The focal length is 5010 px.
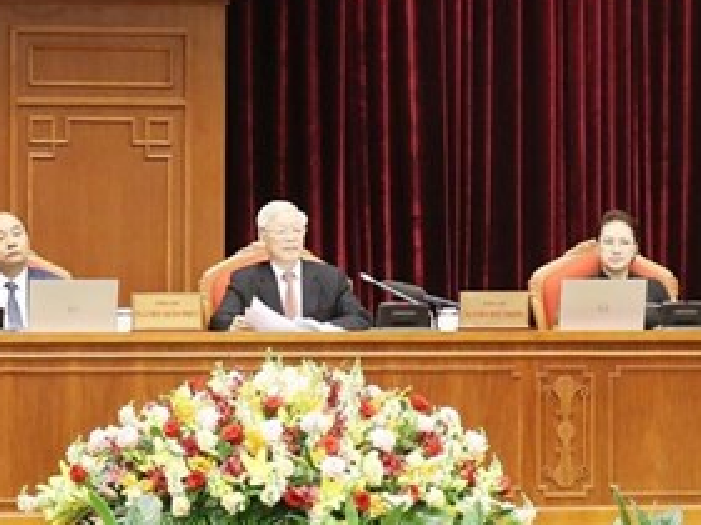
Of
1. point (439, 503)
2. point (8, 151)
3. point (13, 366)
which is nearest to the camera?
point (439, 503)

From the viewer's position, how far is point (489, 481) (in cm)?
1385

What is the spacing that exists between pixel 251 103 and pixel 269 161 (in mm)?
362

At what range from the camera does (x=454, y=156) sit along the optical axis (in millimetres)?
23325

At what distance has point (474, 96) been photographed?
23.3m

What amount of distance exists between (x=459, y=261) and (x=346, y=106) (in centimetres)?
90

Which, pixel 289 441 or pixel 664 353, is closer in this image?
pixel 289 441

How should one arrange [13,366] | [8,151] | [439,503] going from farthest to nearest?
1. [8,151]
2. [13,366]
3. [439,503]

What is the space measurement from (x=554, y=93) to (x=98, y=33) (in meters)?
3.44

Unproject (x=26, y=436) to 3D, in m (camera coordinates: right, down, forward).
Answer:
(-1.07, 0.58, 16.58)

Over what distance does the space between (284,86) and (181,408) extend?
9.68m

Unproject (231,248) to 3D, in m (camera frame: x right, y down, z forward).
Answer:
(-0.56, -0.06, 23.48)

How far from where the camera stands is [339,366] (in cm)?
1679

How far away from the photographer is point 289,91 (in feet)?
76.1

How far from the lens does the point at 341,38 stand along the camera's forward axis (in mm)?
23088

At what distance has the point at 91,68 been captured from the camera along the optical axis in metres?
20.5

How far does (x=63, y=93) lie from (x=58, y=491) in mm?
6993

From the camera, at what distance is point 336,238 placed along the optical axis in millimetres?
23184

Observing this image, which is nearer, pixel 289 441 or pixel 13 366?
pixel 289 441

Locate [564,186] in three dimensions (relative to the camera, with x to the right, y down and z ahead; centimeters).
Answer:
(100, -36, 2340)

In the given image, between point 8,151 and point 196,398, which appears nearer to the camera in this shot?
point 196,398

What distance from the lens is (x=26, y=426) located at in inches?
653

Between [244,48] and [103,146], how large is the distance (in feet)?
8.54
